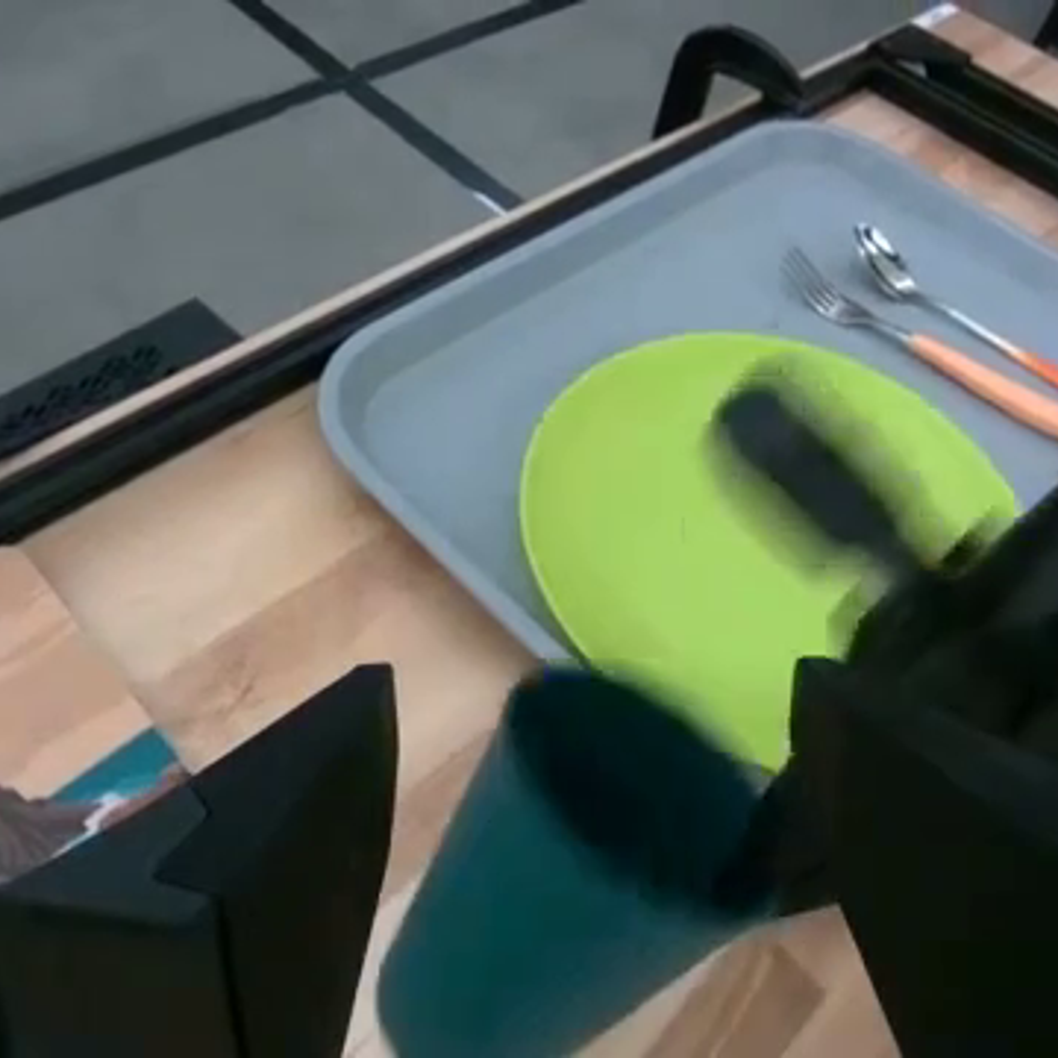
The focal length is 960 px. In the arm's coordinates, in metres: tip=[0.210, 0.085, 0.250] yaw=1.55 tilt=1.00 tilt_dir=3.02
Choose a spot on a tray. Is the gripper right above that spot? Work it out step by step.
Tray: at (442, 383)
Spot straight below the gripper: (446, 1008)
Error right in the picture ≈ -0.007 m
Error up in the picture ≈ 0.320 m
Picture right, in the arm's axes = (cos(yaw), sin(yaw)) = (cos(1.55), sin(1.55)) = (0.021, 1.000)
Picture up, in the arm's axes = (-sin(yaw), cos(yaw)) = (-1.000, 0.021)
Move = error right × picture right + error up × picture up = -0.007 × (0.021, 1.000) + 0.320 × (-1.000, 0.021) = (-0.320, 0.000) m
Goal = tip + move = (0.210, 0.085) + (-0.320, 0.000) = (-0.110, 0.085) m
Distance to move = √((-0.320)² + 0.000²) = 0.320 m
Lined up (within 0.02 m)? 0.320 ≥ 0.02, so no
